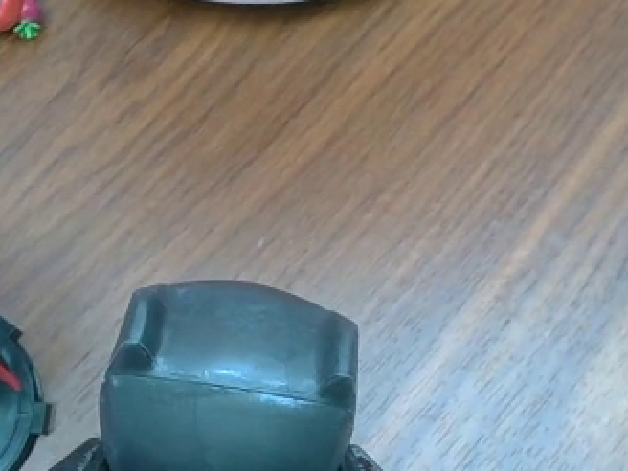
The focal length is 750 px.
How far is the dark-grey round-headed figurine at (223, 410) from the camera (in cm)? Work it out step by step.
True size ≈ 4.1 cm
Endpoints: (100, 410), (355, 410)
Size in pixels = 355 - 100 = 255 px
Depth = focal length × true size / size in pixels = 750 × 4.1 / 255 = 12.1 cm
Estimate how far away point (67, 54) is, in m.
0.224
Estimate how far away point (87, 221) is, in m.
0.215
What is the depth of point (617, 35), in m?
0.236
